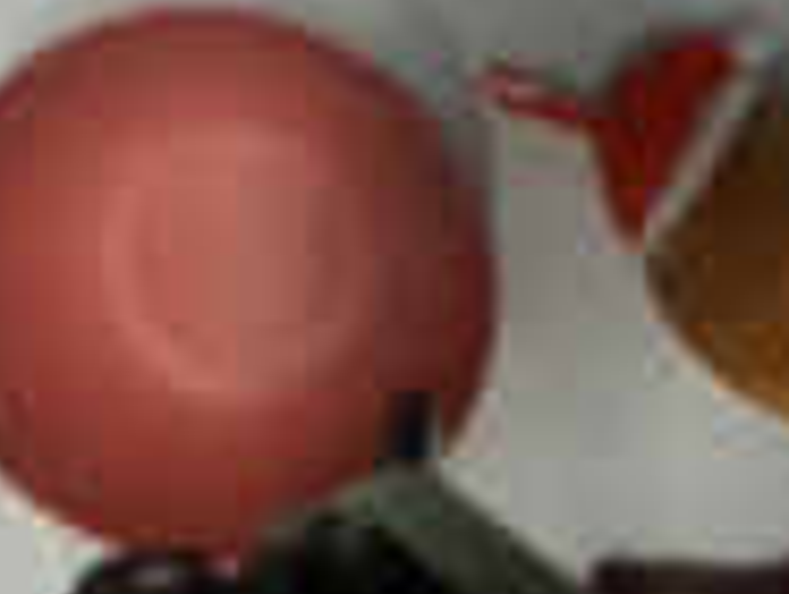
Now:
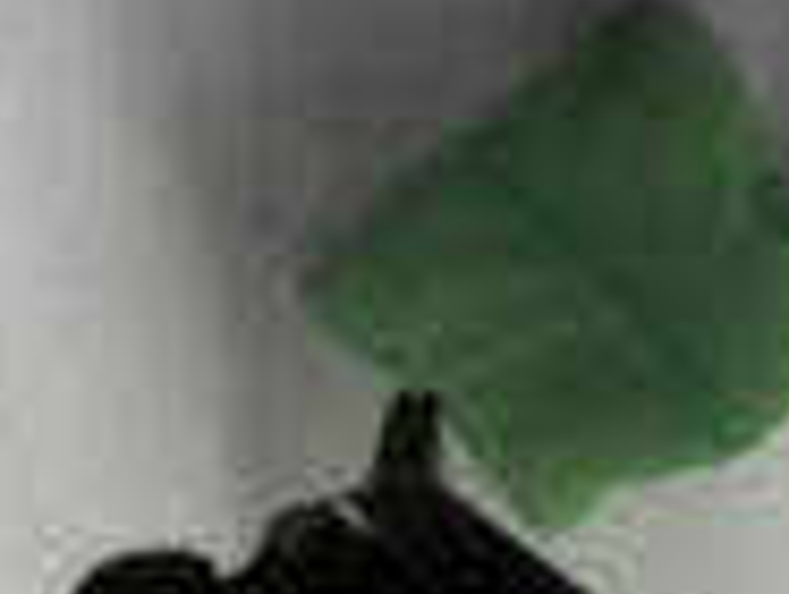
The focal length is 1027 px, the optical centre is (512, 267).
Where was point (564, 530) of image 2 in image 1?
out of view
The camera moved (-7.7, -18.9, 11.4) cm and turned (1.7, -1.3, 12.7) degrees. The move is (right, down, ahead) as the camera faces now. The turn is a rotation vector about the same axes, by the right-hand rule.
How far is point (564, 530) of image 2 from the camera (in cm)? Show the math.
In image 1: out of view, so can't triangulate
Estimated depth: about 22.5 cm
